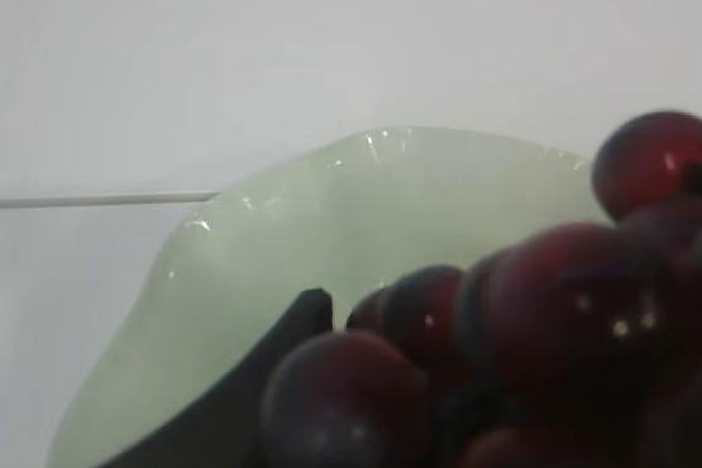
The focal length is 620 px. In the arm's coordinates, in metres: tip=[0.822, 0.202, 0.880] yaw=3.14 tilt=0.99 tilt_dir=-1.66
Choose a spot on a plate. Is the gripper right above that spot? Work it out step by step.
Plate: at (318, 229)
Where the gripper would land: (366, 458)
Error right in the picture: about -0.024 m
Error up in the picture: about 0.067 m
Picture right, in the arm's axes = (cos(yaw), sin(yaw)) = (cos(3.14), sin(3.14)) = (-1.000, 0.002)
Picture up, in the arm's axes = (-sin(yaw), cos(yaw)) = (-0.002, -1.000)
Move = error right * picture right + error up * picture up = -0.024 * (-1.000, 0.002) + 0.067 * (-0.002, -1.000) = (0.024, -0.067) m
Goal = tip + move = (0.822, 0.202) + (0.024, -0.067) = (0.846, 0.135) m
Length of the move = sqrt(0.024^2 + (-0.067)^2) = 0.071 m
Lined up (within 0.02 m)? 0.071 >= 0.02, so no
